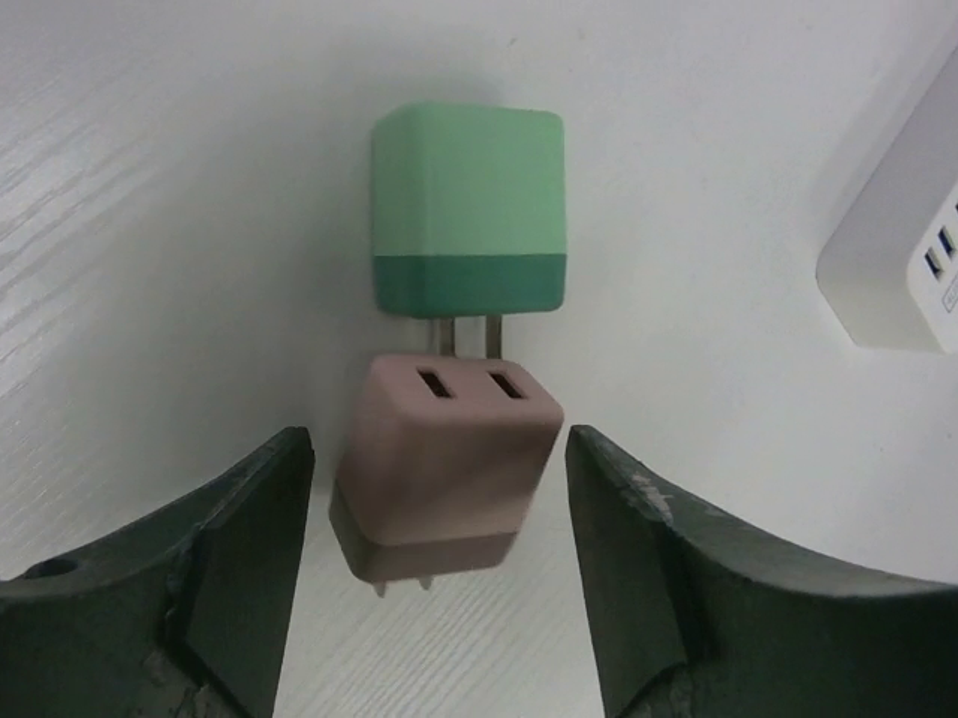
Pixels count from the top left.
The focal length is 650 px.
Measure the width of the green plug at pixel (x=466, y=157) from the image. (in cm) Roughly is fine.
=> The real-world width of the green plug at pixel (x=466, y=157) is close to 4 cm.
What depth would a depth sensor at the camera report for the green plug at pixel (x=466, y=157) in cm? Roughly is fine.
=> The distance between the lens and the green plug at pixel (x=466, y=157) is 14 cm.
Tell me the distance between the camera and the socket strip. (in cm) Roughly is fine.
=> The camera sees the socket strip at a depth of 21 cm.
